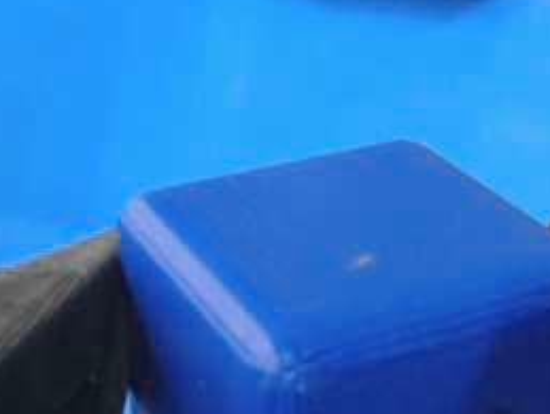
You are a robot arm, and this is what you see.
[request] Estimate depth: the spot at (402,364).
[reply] 0.128 m
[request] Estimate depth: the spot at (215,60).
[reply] 0.614 m
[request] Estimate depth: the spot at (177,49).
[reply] 0.615 m
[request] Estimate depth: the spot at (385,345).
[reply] 0.127 m
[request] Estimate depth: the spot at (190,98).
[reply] 0.599 m
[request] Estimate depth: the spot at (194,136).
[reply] 0.586 m
